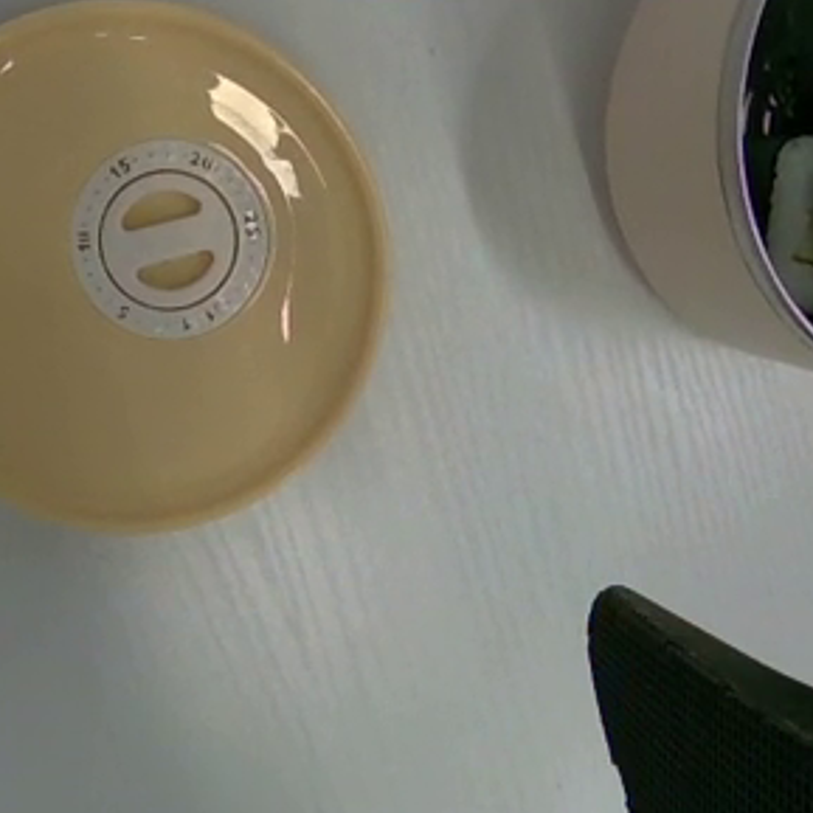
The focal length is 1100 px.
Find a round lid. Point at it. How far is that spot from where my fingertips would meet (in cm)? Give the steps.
Where the fingertips would meet: at (263, 619), depth: about 14.9 cm
Round lid: at (119, 263), depth: about 24.1 cm
Ahead = object depth - fingertip depth = 24.1 - 14.9 = 9.2 cm
Right of the fingertips: about -3.1 cm
Down from the fingertips: about -6.6 cm
Distance = sqrt(ahead^2 + right^2 + down^2) = sqrt(9.2^2 + (-3.1)^2 + (-6.6)^2) = 11.7 cm
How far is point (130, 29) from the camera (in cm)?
22.7
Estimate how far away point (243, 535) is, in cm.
27.1
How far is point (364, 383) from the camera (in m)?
0.256
